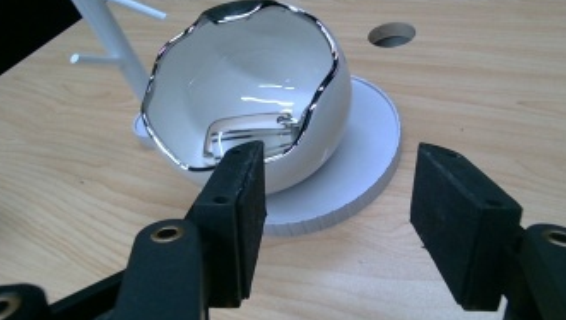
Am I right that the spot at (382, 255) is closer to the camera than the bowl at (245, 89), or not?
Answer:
Yes
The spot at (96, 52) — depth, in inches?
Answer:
Roughly 21.8 in
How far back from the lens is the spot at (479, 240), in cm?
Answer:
Roughly 7.1 cm
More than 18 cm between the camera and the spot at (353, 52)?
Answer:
Yes
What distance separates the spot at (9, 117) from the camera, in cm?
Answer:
Roughly 48.4 cm
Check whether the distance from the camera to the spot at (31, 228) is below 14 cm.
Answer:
No
